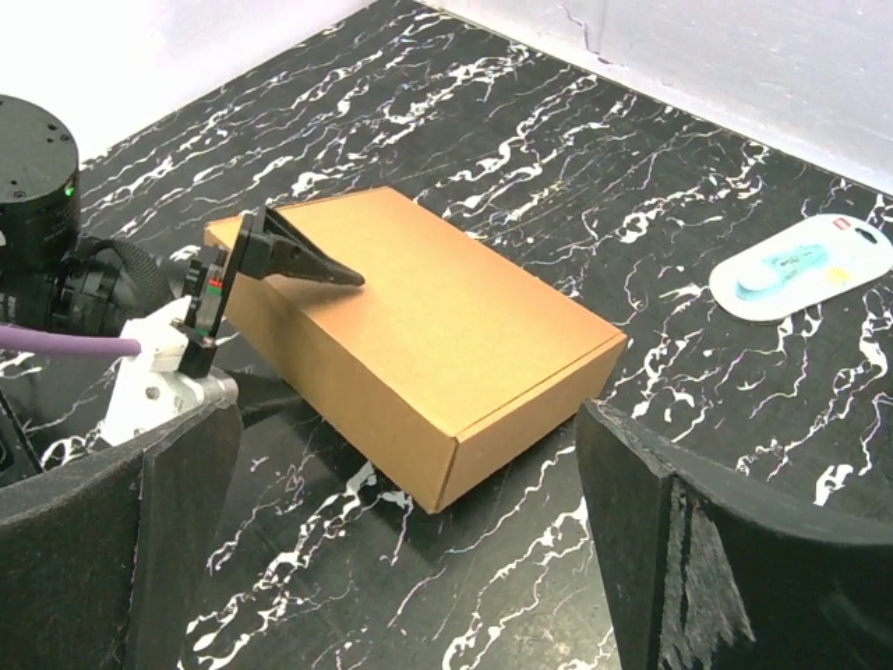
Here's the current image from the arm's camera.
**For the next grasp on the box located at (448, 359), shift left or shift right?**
Right

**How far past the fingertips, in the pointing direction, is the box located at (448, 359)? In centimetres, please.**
14.6 centimetres

